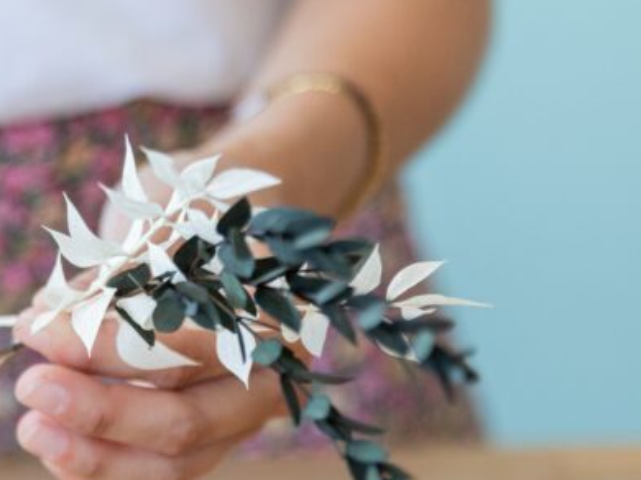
- Not the length, the width: how wide is the gold bracelet at (x=336, y=91) in cm?
- 5.4 cm
- the gold bracelet at (x=336, y=91) or the white dried flower at (x=158, y=247) nearer to camera
- The white dried flower
